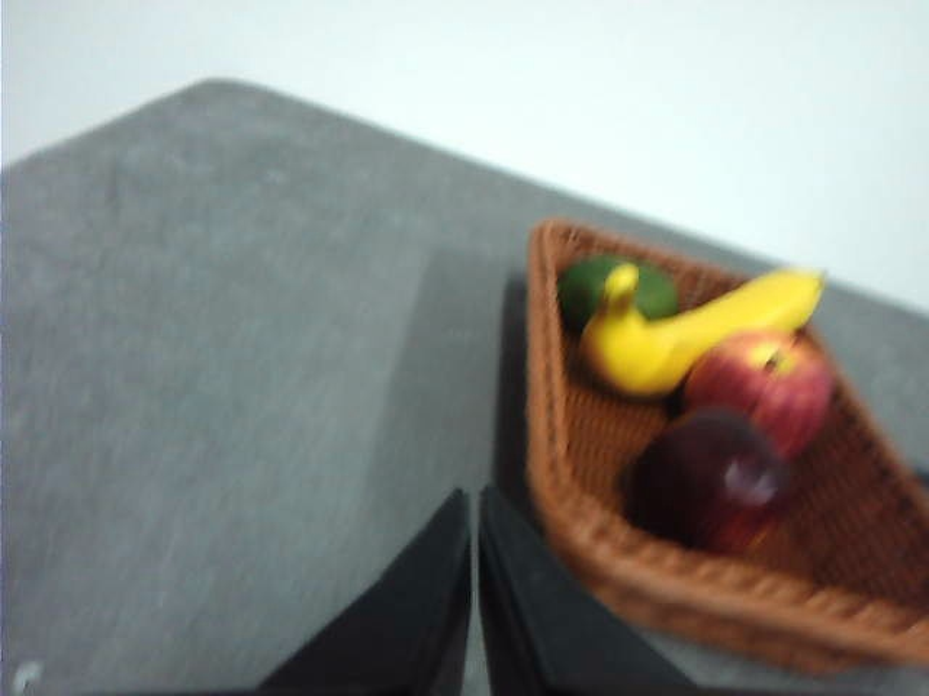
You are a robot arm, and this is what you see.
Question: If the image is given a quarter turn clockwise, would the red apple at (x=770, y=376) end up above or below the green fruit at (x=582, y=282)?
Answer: below

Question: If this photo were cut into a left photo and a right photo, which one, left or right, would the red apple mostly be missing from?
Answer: left

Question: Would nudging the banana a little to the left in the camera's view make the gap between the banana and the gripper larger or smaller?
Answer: smaller

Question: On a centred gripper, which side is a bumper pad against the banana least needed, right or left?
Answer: left

